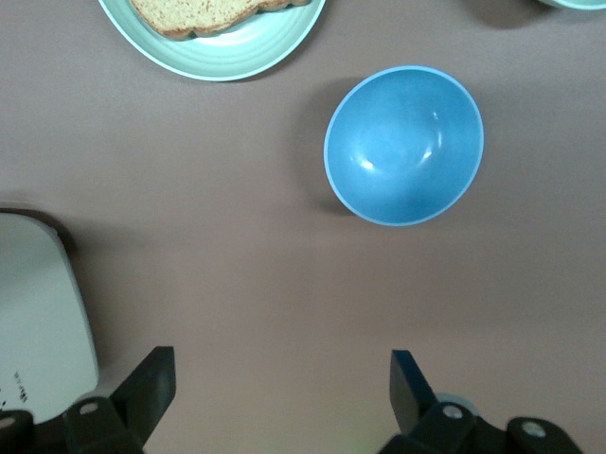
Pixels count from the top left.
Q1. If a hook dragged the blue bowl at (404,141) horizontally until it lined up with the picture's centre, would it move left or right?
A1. left

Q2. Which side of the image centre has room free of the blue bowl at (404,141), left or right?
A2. left

